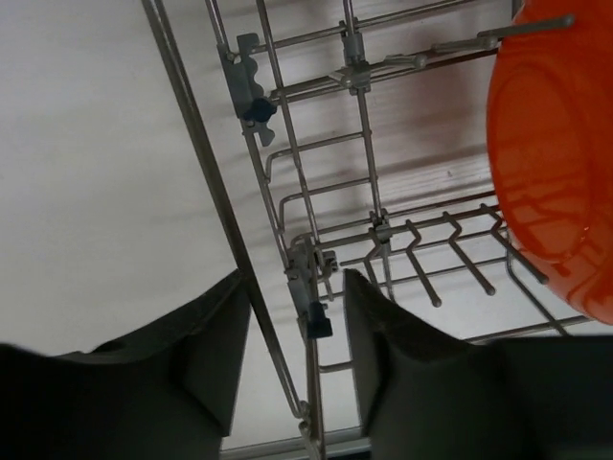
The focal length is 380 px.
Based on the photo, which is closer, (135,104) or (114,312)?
(135,104)

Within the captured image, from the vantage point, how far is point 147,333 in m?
0.085

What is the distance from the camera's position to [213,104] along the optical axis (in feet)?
0.807

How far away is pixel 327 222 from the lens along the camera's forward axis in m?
0.290

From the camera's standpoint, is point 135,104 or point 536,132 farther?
point 135,104

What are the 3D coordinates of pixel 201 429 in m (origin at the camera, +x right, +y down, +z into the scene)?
(-0.025, 0.046, 0.088)

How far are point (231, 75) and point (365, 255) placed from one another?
0.604 feet

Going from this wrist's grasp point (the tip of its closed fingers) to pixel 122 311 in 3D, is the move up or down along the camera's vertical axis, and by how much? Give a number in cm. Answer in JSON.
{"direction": "down", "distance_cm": 5.0}

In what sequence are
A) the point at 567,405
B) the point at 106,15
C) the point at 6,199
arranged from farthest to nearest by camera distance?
the point at 6,199 → the point at 106,15 → the point at 567,405

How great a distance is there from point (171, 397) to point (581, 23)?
6.46 inches

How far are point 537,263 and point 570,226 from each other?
0.040 m

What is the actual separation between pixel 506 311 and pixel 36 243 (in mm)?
402

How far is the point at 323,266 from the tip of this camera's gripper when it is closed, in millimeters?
113

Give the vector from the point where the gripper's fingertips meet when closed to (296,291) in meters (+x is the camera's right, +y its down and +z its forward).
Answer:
(-0.001, 0.015, 0.060)

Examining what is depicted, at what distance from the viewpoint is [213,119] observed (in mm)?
250

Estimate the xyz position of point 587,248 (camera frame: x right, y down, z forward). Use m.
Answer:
(0.107, 0.005, 0.142)

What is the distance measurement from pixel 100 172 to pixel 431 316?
0.297 m

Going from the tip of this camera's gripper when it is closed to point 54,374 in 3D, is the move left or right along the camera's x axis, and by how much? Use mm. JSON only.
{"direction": "left", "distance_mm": 23}

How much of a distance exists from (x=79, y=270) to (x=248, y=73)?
0.232 meters

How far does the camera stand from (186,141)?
25.6 cm

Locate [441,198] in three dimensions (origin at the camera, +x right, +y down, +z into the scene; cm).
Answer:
(10.0, -2.8, 28.5)

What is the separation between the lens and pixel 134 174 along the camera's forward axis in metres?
0.266

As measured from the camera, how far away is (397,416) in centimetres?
6.4

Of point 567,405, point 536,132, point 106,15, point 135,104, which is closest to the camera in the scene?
point 567,405

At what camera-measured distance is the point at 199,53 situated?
23.1 centimetres

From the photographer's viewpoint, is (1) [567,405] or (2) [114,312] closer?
(1) [567,405]

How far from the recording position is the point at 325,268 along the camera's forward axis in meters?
0.262
